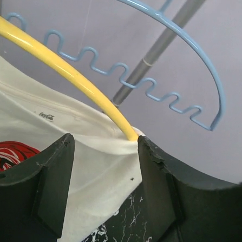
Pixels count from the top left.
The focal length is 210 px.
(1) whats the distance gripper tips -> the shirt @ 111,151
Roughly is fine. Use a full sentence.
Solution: From the fingertips, the distance to the shirt @ 111,151 comes to 4cm.
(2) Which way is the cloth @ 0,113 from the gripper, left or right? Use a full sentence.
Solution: In this image, the cloth @ 0,113 sits on the gripper's left.
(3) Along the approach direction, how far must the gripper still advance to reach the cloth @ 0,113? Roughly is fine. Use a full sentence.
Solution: For the fingertips to be even with the cloth @ 0,113, the arm must advance 2cm.
